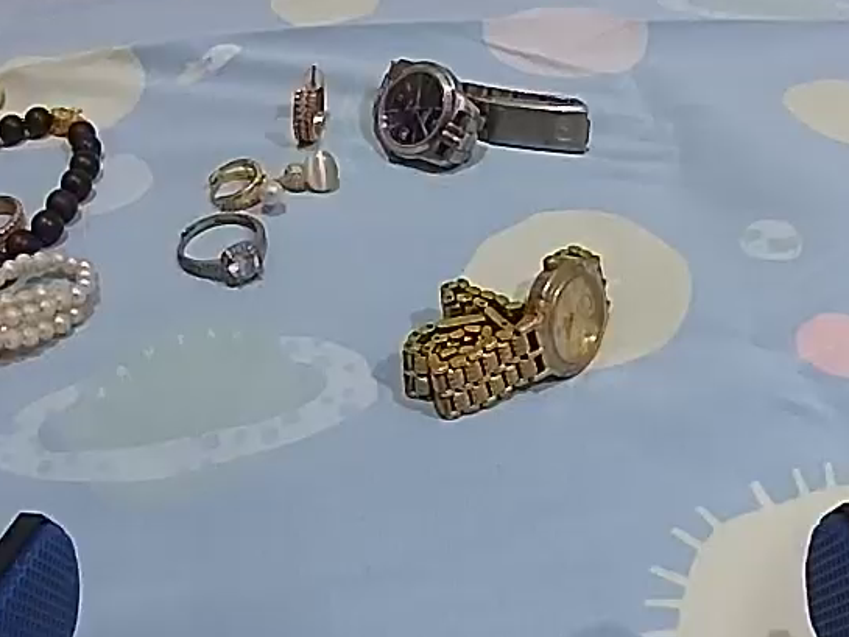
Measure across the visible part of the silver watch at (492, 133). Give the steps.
Real span: about 5.3 cm
Edges: (373, 102), (576, 155)
Apparent span = sqrt((576 - 373)^2 + (155 - 102)^2) = 210 px
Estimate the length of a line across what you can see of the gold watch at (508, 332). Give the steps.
Real span: about 4.2 cm
Edges: (402, 365), (609, 303)
Apparent span = sqrt((609 - 402)^2 + (365 - 303)^2) = 216 px
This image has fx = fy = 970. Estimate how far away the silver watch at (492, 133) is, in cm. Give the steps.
Depth = focal length * real span / apparent span = 970 * 5.3 / 210 = 24.5 cm
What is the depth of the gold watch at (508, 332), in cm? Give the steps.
Depth = focal length * real span / apparent span = 970 * 4.2 / 216 = 18.9 cm
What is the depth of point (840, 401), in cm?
17.6
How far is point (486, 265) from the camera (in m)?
0.209
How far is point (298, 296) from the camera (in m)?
0.202
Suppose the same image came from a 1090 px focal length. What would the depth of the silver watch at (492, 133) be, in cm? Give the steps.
Depth = focal length * real span / apparent span = 1090 * 5.3 / 210 = 27.5 cm
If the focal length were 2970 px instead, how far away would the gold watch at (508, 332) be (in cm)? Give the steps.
Depth = focal length * real span / apparent span = 2970 * 4.2 / 216 = 57.8 cm
